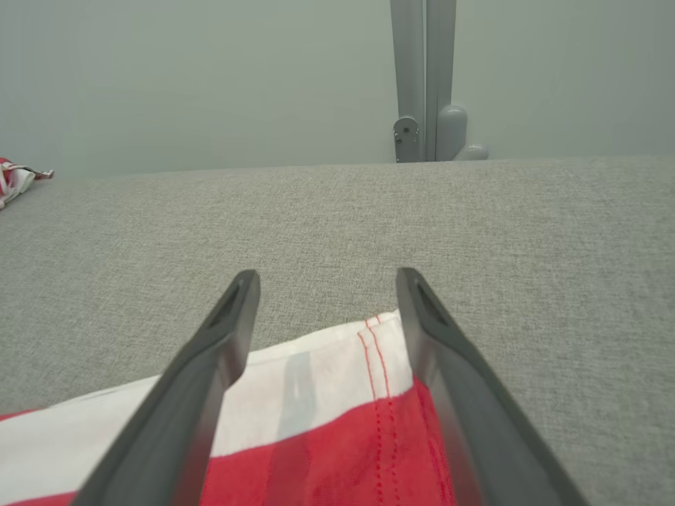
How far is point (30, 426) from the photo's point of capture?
5.24 inches

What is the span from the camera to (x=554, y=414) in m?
0.125

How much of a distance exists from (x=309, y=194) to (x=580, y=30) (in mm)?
384

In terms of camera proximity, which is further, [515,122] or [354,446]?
[515,122]

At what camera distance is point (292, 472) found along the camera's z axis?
11.2cm

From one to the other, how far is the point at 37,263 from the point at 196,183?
128 millimetres

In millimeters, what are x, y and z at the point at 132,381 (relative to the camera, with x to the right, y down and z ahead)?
(-96, 60, 158)

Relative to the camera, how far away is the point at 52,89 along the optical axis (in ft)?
1.893

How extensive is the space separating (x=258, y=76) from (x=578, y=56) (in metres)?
0.401

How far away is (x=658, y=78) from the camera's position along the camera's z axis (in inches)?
16.19

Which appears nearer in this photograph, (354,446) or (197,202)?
(354,446)

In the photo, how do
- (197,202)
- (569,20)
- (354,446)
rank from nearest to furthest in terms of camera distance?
(354,446) → (197,202) → (569,20)

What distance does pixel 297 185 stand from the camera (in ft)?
0.830

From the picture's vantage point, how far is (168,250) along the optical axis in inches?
8.64

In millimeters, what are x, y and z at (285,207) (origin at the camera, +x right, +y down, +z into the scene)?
(-34, -30, 233)

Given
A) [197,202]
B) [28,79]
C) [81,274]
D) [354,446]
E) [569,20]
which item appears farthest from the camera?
[28,79]

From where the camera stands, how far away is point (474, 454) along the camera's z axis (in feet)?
0.199

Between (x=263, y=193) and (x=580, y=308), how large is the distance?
196mm

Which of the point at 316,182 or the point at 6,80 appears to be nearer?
the point at 316,182

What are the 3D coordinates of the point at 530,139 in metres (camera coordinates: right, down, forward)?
(0.268, -0.158, 0.505)

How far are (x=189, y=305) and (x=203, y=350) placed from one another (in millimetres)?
119

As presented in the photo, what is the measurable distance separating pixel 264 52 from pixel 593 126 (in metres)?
0.444

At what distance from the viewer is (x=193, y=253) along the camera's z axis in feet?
0.700
